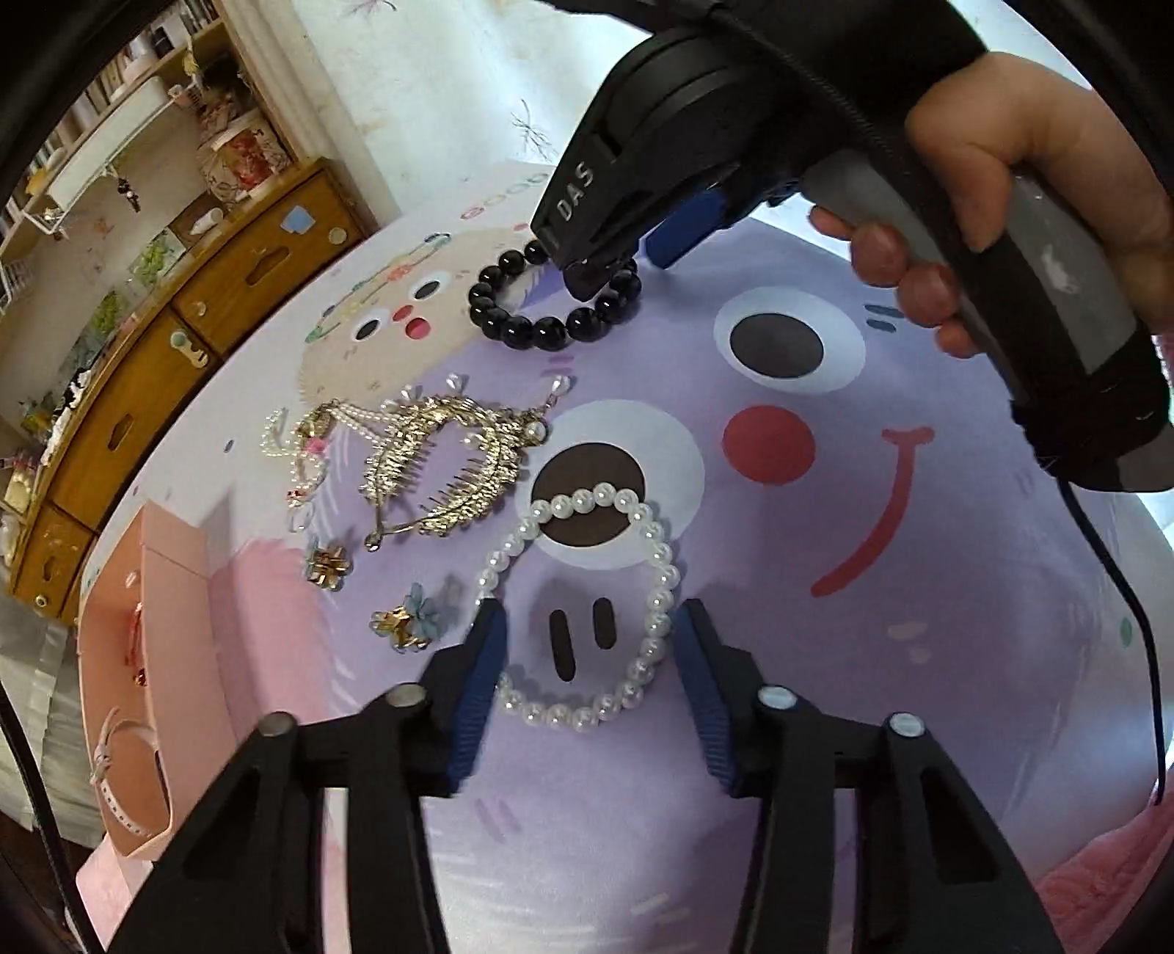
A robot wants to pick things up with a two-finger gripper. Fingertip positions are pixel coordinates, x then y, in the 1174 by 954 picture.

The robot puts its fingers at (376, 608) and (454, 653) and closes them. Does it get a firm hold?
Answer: Yes

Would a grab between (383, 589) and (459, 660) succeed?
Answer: Yes

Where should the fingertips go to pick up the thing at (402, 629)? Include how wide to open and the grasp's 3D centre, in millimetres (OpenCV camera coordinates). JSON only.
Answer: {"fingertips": [[389, 592], [453, 655]], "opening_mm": 37, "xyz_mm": [-56, 42, 142]}

